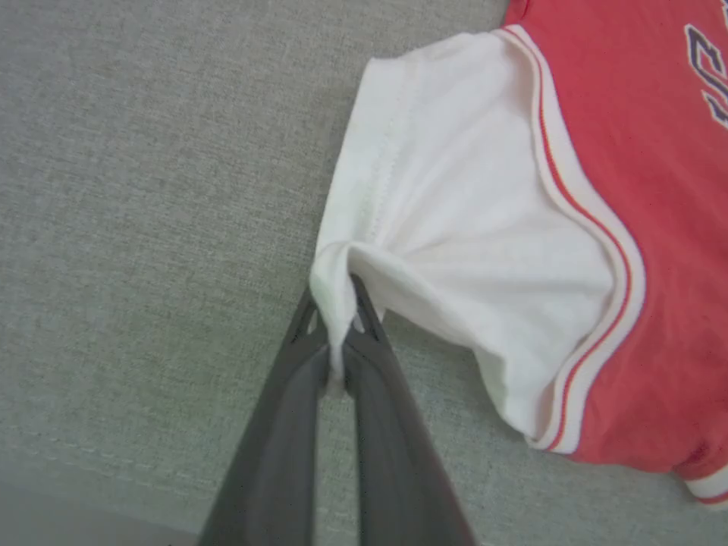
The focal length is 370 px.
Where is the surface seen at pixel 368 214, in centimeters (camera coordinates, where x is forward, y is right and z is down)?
(11.9, 0.2, -1.9)

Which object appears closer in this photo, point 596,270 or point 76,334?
point 76,334

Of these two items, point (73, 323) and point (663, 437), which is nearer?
point (73, 323)

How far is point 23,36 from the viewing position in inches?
4.45

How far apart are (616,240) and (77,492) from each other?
0.642 ft

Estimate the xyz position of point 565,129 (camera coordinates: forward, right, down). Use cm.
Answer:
(14.9, 7.8, -5.6)

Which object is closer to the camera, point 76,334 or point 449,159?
point 76,334

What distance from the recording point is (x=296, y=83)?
0.131m

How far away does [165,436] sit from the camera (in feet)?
0.349

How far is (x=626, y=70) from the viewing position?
16.6 cm

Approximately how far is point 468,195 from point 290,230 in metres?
0.063

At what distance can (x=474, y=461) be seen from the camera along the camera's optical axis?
0.418 feet

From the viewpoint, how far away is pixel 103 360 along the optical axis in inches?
4.09

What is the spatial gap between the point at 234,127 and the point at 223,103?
10mm

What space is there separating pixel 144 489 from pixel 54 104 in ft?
0.426

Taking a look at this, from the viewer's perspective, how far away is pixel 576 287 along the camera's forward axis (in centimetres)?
13.3

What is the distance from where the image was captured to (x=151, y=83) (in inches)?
4.68

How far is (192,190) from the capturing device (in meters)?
0.115

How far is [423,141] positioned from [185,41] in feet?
0.311

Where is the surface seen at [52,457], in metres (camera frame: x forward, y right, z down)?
(0.099, -0.092, 0.055)

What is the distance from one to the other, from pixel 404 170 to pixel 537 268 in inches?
2.14
